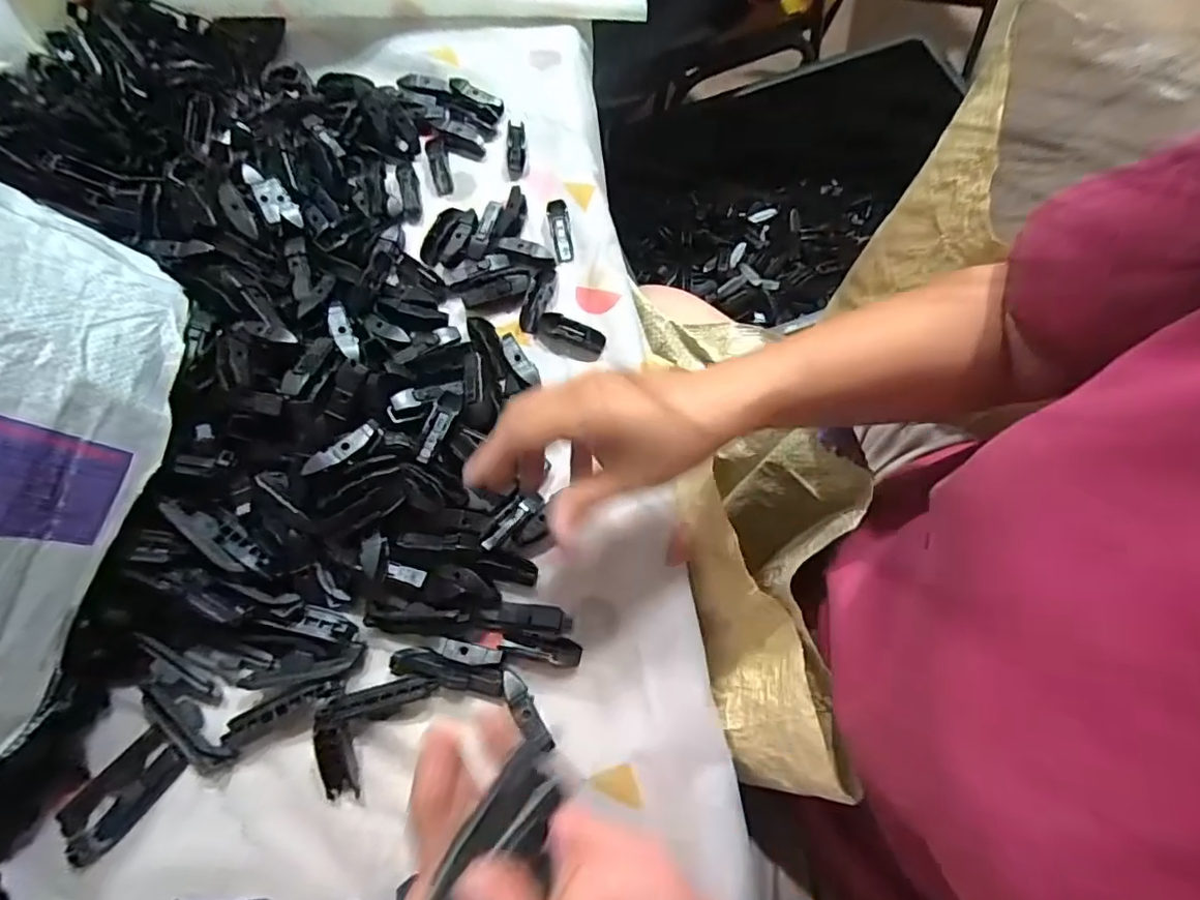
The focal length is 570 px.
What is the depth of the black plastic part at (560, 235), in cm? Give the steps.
Edge pixels: (555, 200), (564, 263)
Physical size ≈ 5.2 cm
Apparent size = √((564 − 555)² + (263 − 200)²) = 64 px
Depth = focal length × physical size / apparent size = 570 × 5.2 / 64 = 46.3 cm
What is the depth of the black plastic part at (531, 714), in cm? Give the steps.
Edge pixels: (503, 669), (546, 750)
Physical size ≈ 5.6 cm
Apparent size = √((546 − 503)² + (750 − 669)²) = 92 px
Depth = focal length × physical size / apparent size = 570 × 5.6 / 92 = 34.7 cm
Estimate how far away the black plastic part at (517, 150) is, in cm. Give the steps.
Edge pixels: (516, 122), (516, 180)
Physical size ≈ 5.0 cm
Apparent size = 180 − 122 = 58 px
Depth = focal length × physical size / apparent size = 570 × 5.0 / 58 = 49.1 cm
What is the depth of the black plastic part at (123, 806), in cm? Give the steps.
Edge pixels: (64, 853), (176, 747)
Physical size ≈ 9.5 cm
Apparent size = √((176 − 64)² + (853 − 747)²) = 154 px
Depth = focal length × physical size / apparent size = 570 × 9.5 / 154 = 35.2 cm
